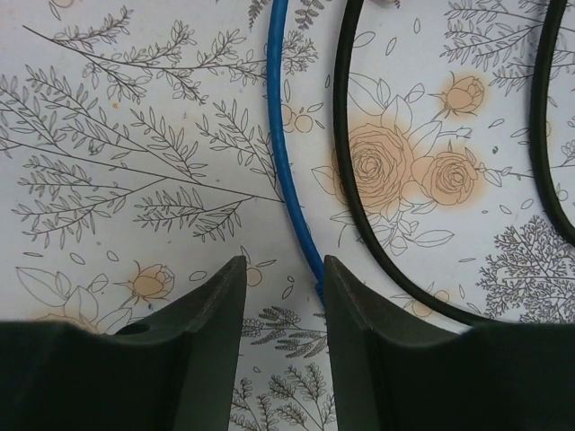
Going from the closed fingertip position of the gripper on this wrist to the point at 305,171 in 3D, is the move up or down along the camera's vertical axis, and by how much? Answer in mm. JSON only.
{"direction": "up", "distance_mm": 41}

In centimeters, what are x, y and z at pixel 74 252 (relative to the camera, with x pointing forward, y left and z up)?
(15.9, 9.7, -1.5)

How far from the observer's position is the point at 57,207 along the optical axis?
0.155 m

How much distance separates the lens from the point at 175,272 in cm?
16.5

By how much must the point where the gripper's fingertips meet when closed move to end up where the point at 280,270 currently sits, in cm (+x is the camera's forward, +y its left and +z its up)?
(2.1, 0.2, -0.6)

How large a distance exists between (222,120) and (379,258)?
0.097 meters

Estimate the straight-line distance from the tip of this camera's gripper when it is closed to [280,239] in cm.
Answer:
2.1

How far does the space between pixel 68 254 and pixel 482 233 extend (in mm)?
200

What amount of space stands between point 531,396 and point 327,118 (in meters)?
0.146

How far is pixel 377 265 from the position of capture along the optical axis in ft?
0.575

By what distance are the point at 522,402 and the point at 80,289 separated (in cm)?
17.7

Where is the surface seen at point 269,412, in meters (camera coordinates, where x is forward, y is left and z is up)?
(0.181, 0.010, -0.100)

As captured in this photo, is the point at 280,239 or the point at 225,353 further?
the point at 280,239

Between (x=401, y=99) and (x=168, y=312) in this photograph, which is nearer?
(x=168, y=312)

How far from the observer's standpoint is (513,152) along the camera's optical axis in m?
0.174

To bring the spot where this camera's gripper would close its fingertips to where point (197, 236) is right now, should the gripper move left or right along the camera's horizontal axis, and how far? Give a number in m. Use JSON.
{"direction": "left", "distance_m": 0.041}

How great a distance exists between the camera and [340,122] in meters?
0.152

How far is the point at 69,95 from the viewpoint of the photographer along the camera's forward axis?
0.489 ft

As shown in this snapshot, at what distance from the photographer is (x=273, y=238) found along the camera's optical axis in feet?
0.551

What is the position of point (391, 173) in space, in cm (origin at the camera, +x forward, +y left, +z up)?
(16.9, -5.0, 2.2)

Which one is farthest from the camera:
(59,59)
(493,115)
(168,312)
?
(493,115)

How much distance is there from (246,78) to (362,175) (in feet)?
0.226

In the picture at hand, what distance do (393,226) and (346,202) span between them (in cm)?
2.7

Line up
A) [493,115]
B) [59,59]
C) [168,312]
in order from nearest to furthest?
[168,312] → [59,59] → [493,115]

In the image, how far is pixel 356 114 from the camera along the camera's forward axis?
16.3 centimetres

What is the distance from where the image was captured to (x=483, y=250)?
18.0cm

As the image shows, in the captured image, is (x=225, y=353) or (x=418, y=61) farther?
(x=418, y=61)
